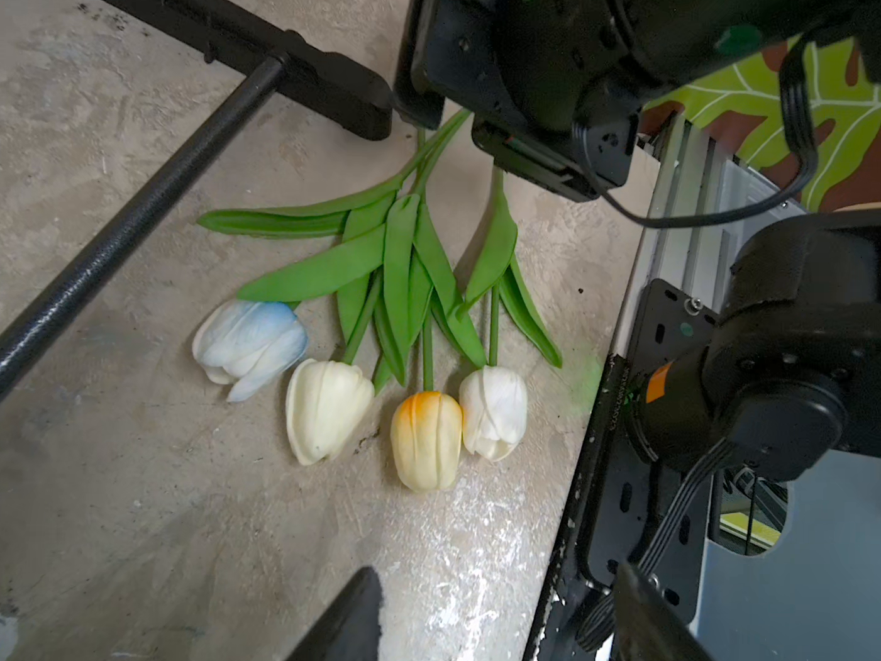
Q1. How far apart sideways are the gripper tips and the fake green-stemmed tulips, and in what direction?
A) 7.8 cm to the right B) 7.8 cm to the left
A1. B

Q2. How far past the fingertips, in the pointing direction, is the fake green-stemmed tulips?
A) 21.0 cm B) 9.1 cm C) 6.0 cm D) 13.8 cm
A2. B

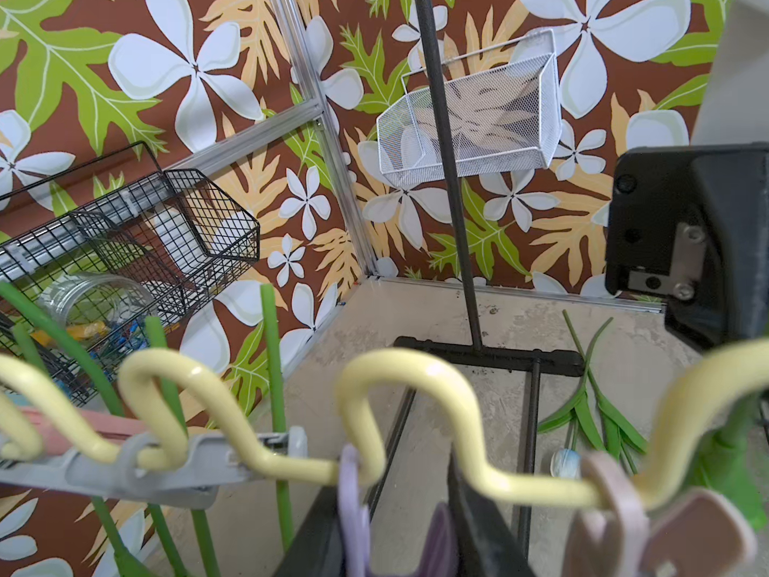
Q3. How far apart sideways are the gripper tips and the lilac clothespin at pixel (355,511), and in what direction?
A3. 1.0 cm to the left

